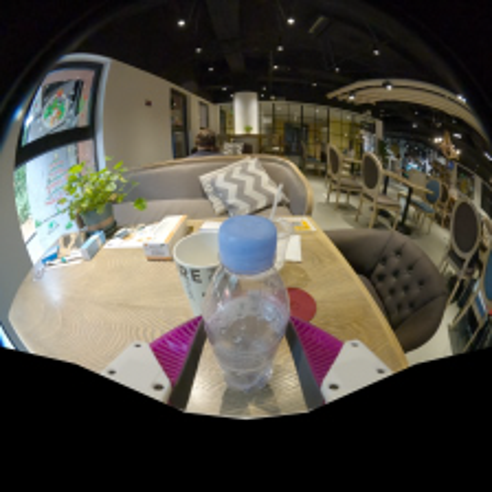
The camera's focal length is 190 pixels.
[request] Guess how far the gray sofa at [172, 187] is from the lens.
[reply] about 1.441m
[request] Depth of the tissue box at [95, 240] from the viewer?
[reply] about 0.469m
